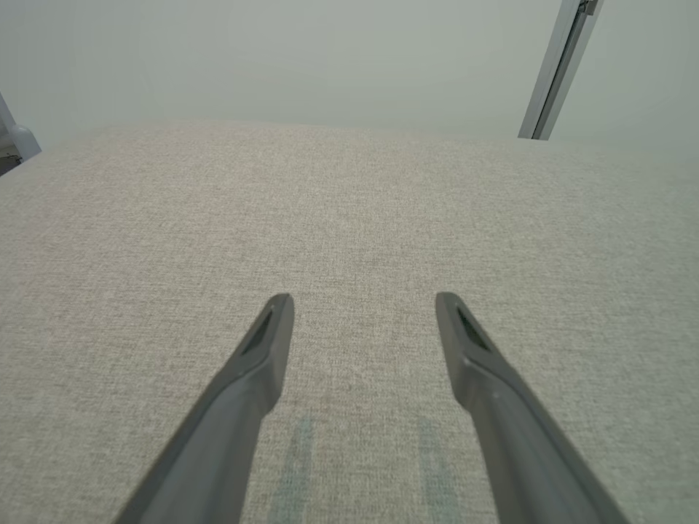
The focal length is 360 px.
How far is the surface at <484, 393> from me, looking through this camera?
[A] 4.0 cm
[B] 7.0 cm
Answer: [B]
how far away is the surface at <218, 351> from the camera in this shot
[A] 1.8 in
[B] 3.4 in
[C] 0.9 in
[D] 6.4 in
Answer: [D]
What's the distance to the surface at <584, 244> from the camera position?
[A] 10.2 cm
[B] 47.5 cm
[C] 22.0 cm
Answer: [C]
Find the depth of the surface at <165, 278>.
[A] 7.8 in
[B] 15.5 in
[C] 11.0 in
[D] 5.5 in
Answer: [A]
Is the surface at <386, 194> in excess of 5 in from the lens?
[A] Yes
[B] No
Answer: [A]
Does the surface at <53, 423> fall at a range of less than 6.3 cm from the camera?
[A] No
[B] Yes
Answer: [A]
